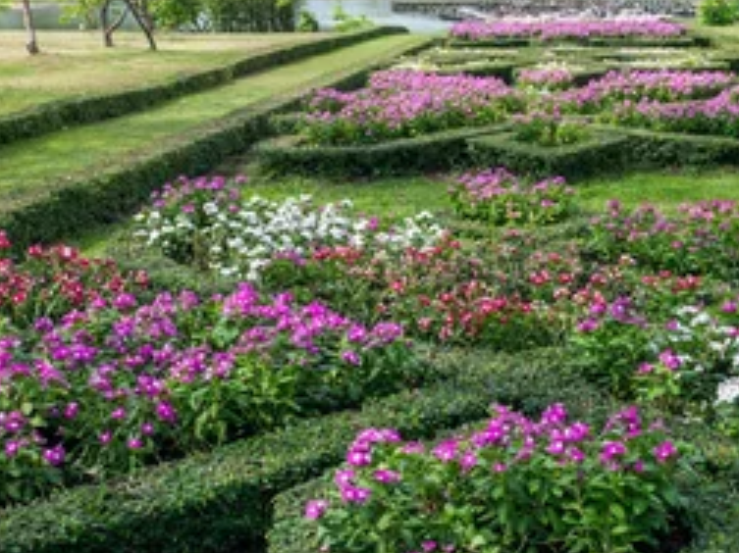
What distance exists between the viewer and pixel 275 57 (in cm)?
2179

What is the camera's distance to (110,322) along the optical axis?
5.53 metres

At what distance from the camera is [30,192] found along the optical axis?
8857 millimetres

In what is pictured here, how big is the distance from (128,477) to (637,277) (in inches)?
121

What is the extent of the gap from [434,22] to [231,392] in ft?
113

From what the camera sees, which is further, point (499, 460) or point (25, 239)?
point (25, 239)

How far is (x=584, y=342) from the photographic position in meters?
5.01

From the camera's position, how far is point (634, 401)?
15.9 ft

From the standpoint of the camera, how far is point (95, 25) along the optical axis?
40.2 m

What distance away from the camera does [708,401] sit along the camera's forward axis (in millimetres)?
4641

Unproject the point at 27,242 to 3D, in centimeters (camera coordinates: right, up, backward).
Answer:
(-231, 25, -819)

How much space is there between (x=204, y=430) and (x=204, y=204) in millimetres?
3691

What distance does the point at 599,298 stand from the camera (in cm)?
560

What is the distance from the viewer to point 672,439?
3953mm

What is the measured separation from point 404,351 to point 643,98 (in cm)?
855

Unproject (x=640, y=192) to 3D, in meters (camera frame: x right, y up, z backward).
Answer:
(2.42, 0.75, -9.86)

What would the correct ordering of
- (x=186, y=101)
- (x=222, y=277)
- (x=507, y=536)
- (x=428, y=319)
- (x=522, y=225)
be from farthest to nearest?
(x=186, y=101) → (x=522, y=225) → (x=222, y=277) → (x=428, y=319) → (x=507, y=536)

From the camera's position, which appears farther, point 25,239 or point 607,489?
point 25,239

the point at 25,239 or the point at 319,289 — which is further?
the point at 25,239

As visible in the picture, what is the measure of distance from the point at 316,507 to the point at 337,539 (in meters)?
0.16

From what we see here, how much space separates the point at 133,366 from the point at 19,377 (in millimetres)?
496

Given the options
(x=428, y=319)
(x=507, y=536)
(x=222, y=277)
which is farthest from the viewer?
(x=222, y=277)

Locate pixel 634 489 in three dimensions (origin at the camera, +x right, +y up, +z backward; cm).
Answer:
(83, -67, -351)
